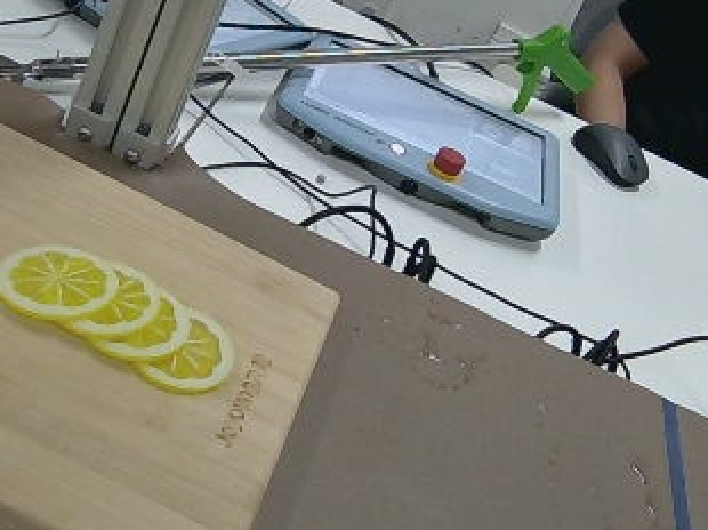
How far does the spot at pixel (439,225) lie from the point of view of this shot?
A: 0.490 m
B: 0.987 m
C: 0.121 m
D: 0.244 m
B
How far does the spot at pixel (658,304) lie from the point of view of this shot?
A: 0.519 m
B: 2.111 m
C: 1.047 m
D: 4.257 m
C
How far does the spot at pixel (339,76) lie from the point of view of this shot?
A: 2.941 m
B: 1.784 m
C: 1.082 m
C
